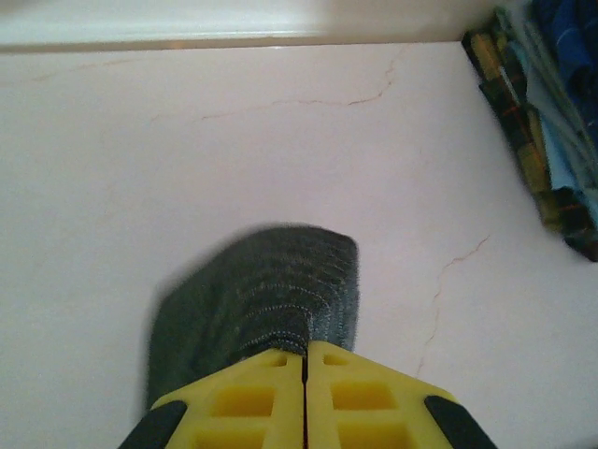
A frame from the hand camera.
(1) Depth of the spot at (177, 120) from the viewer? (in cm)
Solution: 30.5 centimeters
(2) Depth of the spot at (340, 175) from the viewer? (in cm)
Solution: 32.2 centimeters
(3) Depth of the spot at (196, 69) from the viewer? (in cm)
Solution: 32.2 centimeters
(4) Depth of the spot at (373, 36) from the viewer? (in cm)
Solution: 37.5 centimeters
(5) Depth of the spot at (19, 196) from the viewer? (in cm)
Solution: 26.3 centimeters
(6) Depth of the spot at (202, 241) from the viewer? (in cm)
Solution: 28.1 centimeters
